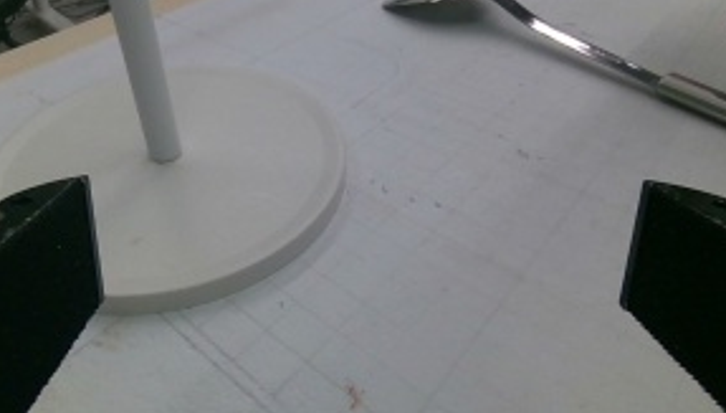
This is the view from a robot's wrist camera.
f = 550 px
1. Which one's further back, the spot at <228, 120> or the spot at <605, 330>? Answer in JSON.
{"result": "spot at <228, 120>"}
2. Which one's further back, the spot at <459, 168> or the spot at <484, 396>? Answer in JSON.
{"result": "spot at <459, 168>"}
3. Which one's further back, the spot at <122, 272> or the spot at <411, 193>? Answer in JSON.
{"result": "spot at <411, 193>"}
